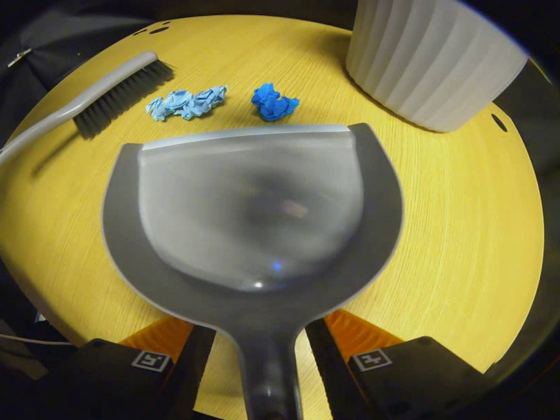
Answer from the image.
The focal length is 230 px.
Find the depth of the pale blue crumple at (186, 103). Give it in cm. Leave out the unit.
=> 18.6
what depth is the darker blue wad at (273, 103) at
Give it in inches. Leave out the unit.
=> 7.1
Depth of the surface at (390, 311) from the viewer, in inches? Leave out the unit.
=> 5.7
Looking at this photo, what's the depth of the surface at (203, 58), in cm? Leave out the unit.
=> 23.0
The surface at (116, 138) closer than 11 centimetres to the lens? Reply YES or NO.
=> NO.
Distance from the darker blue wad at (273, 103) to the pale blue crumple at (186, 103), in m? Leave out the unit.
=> 0.089
